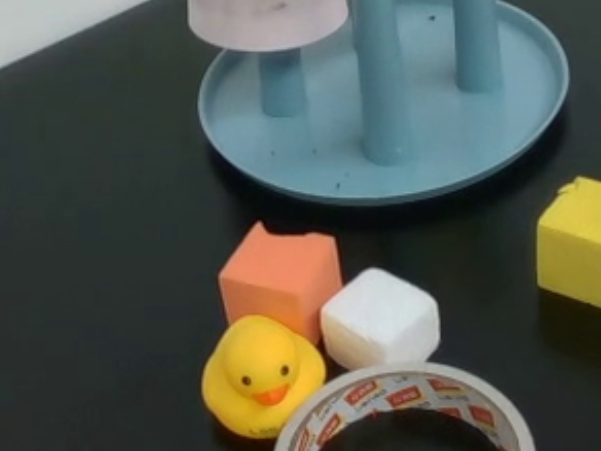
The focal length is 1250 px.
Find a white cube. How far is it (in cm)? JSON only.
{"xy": [379, 320], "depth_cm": 48.4}
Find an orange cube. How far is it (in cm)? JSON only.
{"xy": [274, 276], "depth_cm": 49.9}
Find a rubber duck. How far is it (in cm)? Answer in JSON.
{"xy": [266, 369], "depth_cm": 46.6}
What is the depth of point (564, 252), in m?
0.51
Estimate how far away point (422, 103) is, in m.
0.65
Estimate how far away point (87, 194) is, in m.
0.62
